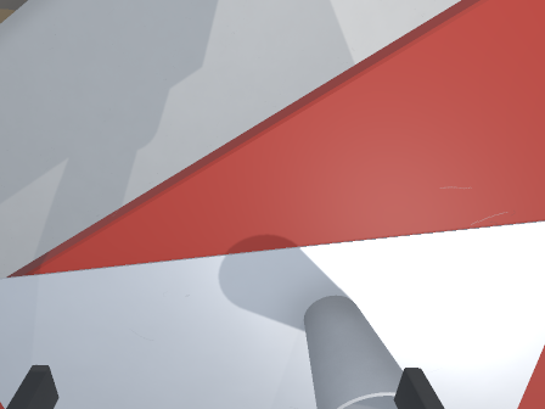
[INFO] the cup @ (353, 377) z-depth: 22.7 centimeters.
[INFO] straight-line distance the cup @ (353, 377) to the surface at (44, 65): 97.1 centimeters.
[INFO] closest between the surface at (366, 60) and the surface at (183, 138): The surface at (366, 60).
[INFO] direct distance the surface at (183, 138)–the surface at (543, 289): 82.3 centimeters.
[INFO] viewer distance to the surface at (543, 289): 33.6 centimeters.
[INFO] the surface at (253, 54) z distance from camera: 91.4 centimeters.
[INFO] depth at the surface at (208, 48): 89.3 centimeters.
